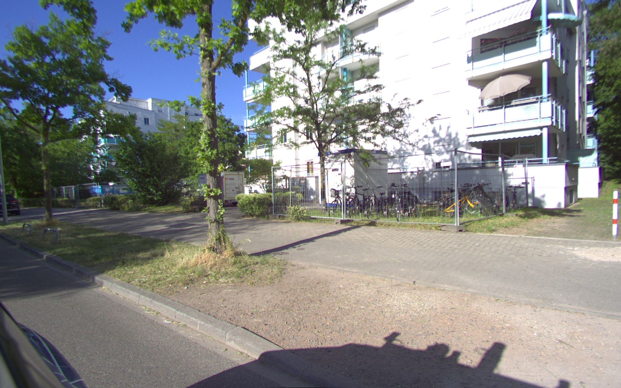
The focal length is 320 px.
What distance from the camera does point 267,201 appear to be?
12.6m

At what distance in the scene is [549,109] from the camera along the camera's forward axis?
13.7 metres

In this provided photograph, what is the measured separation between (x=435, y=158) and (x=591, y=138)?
776 inches

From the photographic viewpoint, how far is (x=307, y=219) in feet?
37.2

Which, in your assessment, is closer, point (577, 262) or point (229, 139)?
point (577, 262)

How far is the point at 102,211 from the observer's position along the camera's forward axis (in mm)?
22512

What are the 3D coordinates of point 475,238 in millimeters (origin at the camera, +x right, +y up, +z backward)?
(3613, -951, -6869)

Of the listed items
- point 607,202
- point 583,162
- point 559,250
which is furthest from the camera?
point 583,162

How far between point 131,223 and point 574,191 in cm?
2023

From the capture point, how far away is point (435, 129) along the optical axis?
17.6 m

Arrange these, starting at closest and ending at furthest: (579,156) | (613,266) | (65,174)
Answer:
(613,266), (579,156), (65,174)

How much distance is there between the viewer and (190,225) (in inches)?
476

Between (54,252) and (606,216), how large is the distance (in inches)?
598

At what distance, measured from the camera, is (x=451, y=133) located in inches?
673

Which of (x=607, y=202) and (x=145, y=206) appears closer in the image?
(x=607, y=202)

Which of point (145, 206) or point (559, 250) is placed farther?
point (145, 206)

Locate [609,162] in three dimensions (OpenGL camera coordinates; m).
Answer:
(29.56, 2.84, -31.40)

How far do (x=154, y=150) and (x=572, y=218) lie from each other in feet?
71.0

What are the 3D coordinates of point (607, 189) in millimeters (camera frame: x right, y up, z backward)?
(19192, 228, -20519)

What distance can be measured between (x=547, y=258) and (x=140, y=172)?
2148 centimetres

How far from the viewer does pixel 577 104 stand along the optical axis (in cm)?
2402

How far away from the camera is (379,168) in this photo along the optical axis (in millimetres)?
17170

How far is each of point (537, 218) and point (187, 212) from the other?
14.9m
